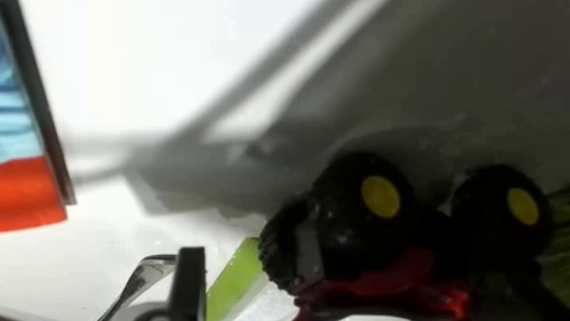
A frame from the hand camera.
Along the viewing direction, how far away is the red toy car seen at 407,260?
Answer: 6.7 in
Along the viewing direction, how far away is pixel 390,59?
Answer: 5.3 in
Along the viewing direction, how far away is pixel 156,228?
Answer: 8.2 in
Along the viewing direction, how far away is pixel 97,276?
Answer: 9.7 in
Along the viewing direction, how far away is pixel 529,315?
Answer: 5.4 in
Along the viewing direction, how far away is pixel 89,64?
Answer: 4.7 in
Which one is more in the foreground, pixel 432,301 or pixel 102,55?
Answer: pixel 102,55
